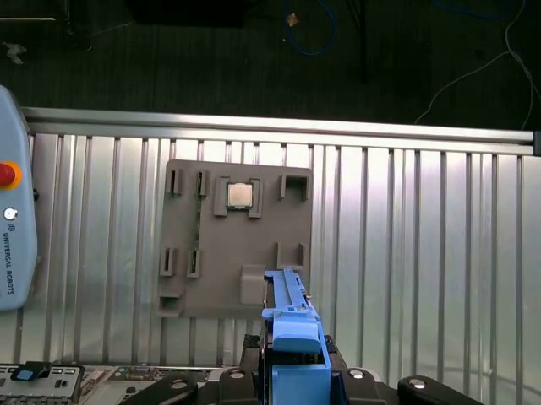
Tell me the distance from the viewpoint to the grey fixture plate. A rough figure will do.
464 mm
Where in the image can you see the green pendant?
no green pendant visible
